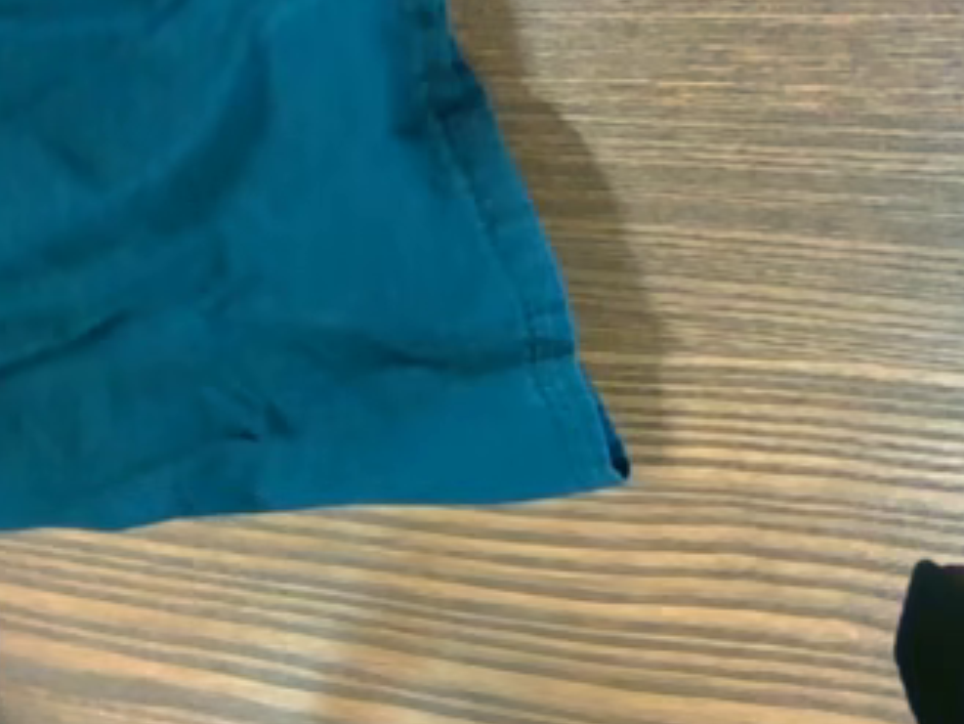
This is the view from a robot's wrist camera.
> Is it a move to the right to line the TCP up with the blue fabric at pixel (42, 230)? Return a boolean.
false
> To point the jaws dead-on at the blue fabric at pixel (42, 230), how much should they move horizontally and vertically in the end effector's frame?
left: 117 millimeters, then down: 31 millimeters
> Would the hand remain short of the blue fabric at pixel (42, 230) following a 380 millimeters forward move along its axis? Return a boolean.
false
